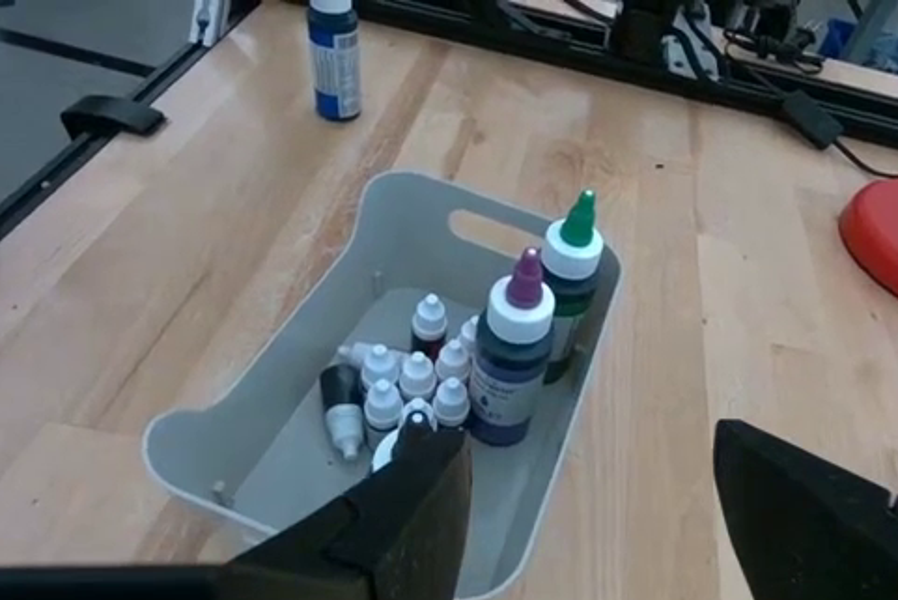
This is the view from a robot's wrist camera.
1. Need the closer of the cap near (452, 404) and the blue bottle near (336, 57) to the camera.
the cap
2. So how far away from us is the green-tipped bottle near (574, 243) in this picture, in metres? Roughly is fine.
roughly 0.27 metres
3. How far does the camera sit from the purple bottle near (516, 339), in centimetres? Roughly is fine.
roughly 25 centimetres
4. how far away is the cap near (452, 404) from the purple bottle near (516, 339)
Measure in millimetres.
roughly 51 millimetres
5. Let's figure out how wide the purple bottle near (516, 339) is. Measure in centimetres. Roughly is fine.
roughly 3 centimetres
